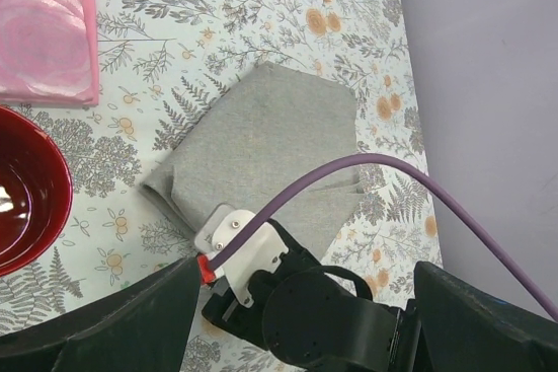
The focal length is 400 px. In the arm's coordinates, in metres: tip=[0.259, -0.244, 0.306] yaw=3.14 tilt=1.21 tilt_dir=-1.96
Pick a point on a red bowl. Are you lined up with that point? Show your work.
Red bowl: at (31, 181)
Spot straight below the gripper: (81, 278)
Offset right in the picture: about -0.049 m
Offset up in the picture: about 0.073 m
Picture right, in the arm's axes = (cos(yaw), sin(yaw)) = (cos(3.14), sin(3.14)) = (-1.000, 0.002)
Picture up, in the arm's axes = (-sin(yaw), cos(yaw)) = (-0.002, -1.000)
Move = offset right * picture right + offset up * picture up = -0.049 * (-1.000, 0.002) + 0.073 * (-0.002, -1.000) = (0.049, -0.073) m
Goal = tip + move = (0.259, -0.244) + (0.049, -0.073) = (0.308, -0.317) m
Length of the move = sqrt(0.049^2 + (-0.073)^2) = 0.088 m
Lined up (within 0.02 m)? 0.088 >= 0.02, so no
